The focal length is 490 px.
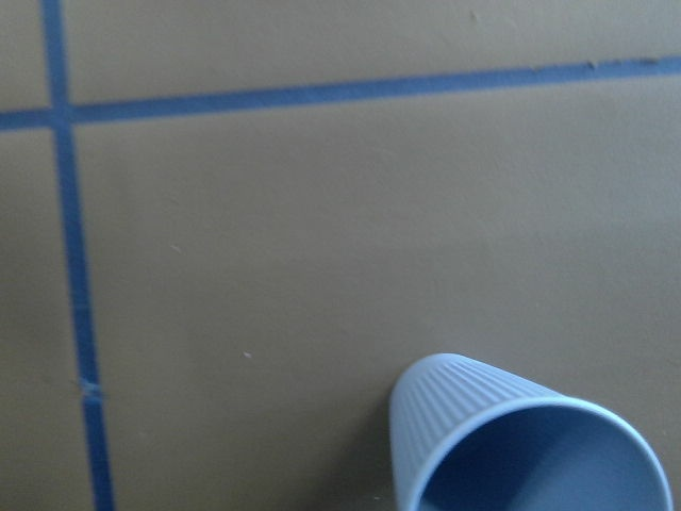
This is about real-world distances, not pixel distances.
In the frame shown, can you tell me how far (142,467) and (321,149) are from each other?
181 millimetres

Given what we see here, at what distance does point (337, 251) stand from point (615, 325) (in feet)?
0.49

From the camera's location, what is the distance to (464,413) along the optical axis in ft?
0.56

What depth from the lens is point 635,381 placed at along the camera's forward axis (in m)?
0.26

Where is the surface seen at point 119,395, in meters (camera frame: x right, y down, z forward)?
(-0.108, 0.067, 0.242)

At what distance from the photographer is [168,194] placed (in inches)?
9.52

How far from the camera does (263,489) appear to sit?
24.8 cm

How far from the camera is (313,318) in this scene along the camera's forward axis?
0.25m

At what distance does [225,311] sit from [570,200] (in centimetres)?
18.5

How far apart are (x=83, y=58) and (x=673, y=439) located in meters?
0.36

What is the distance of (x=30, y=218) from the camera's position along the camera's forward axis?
0.24 meters

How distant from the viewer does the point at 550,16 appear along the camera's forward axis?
0.25 meters

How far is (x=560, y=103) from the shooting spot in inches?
10.02

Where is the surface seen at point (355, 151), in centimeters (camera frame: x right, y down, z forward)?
(0.7, -5.3, 24.8)

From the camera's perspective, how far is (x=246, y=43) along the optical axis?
9.57 inches

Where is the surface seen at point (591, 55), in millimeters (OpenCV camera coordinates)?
(129, -105, 255)

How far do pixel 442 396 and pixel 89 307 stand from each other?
0.17 m

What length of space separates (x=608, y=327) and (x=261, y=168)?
0.20 meters
